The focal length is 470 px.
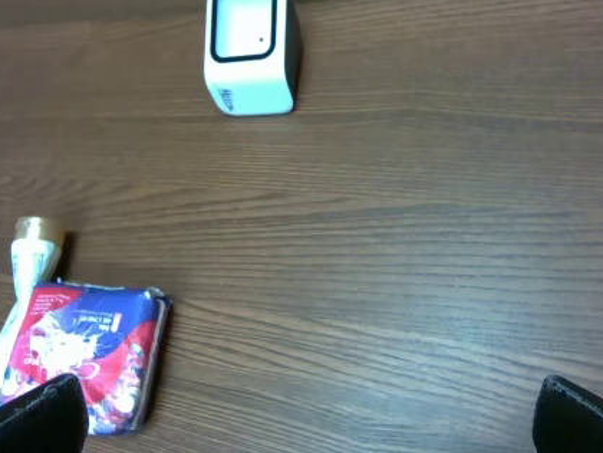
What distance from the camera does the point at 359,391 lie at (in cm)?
38.3

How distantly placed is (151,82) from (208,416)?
1.331ft

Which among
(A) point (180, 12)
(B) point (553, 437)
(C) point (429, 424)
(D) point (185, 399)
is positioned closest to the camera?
(B) point (553, 437)

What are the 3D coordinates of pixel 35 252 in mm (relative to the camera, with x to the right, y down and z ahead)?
(-268, 26, 471)

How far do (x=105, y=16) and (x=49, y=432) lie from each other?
2.362 feet

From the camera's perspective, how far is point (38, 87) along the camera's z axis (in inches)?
25.63

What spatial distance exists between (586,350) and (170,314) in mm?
363

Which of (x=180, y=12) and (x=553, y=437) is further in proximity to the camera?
(x=180, y=12)

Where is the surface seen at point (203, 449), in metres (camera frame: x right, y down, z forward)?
(-0.085, 0.193, 0.401)

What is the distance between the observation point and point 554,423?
8.6cm

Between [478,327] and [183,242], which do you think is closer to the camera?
[478,327]

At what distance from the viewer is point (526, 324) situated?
14.41 inches

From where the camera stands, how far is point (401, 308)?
39.8 cm

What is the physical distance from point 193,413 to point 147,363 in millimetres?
63

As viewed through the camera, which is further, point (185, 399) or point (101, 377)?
point (185, 399)

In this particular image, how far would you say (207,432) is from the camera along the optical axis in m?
0.406

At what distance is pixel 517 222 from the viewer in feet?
1.305

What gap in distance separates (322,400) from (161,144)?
1.114 feet

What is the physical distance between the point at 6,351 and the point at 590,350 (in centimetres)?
51.7

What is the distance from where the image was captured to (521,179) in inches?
16.15

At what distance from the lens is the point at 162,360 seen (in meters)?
0.443

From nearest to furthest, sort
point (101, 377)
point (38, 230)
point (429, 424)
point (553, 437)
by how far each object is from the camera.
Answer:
point (553, 437), point (429, 424), point (101, 377), point (38, 230)

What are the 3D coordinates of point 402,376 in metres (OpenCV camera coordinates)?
(0.083, 0.122, 0.378)
